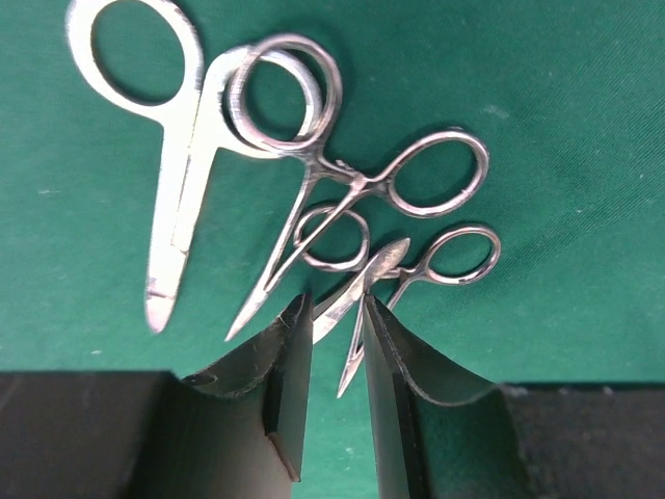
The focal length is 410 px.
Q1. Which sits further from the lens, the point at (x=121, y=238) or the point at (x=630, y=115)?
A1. the point at (x=121, y=238)

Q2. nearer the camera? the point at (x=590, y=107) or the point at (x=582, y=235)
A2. the point at (x=590, y=107)

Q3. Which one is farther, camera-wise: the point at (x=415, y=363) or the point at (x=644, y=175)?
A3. the point at (x=644, y=175)

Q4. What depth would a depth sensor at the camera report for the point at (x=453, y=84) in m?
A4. roughly 0.093m

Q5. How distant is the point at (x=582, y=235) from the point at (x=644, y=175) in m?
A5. roughly 0.024m

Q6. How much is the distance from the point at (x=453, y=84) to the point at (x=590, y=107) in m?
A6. roughly 0.034m

